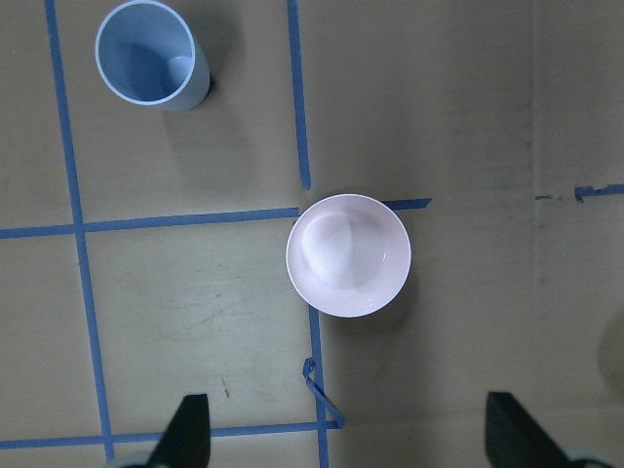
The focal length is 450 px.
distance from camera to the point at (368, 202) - 43 centimeters
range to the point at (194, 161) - 46 centimeters
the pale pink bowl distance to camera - 47 centimeters
